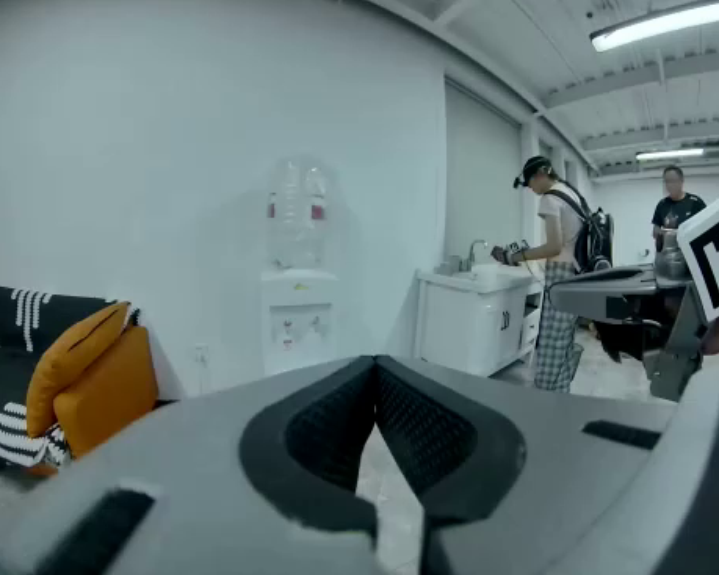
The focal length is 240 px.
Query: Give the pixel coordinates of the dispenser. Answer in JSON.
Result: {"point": [298, 296]}
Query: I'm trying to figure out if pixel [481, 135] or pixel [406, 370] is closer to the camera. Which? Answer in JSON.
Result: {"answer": "pixel [406, 370]"}
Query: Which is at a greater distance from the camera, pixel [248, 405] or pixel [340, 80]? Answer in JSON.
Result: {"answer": "pixel [340, 80]"}
